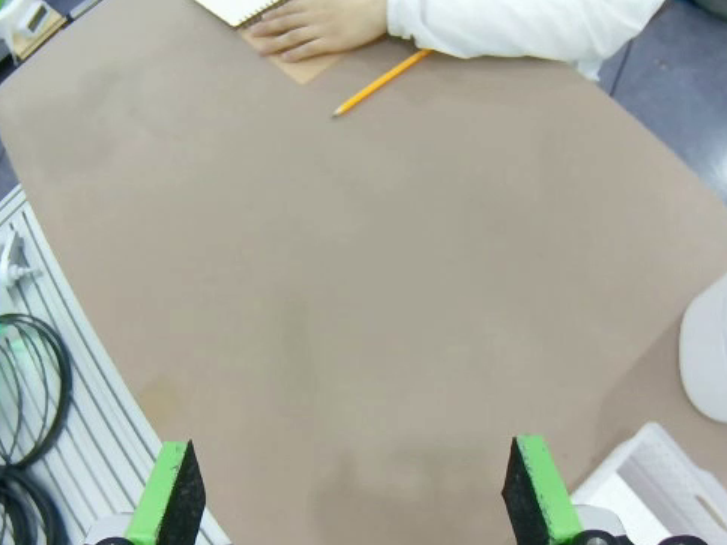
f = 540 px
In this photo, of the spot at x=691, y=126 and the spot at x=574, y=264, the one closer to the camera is the spot at x=574, y=264.
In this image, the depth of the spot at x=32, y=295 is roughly 71.9 cm.
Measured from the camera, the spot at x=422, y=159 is 54.8 cm away.
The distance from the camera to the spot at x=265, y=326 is 50.4 cm.
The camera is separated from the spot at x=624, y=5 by 50.6 cm.
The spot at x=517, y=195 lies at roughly 52.4 cm from the camera.
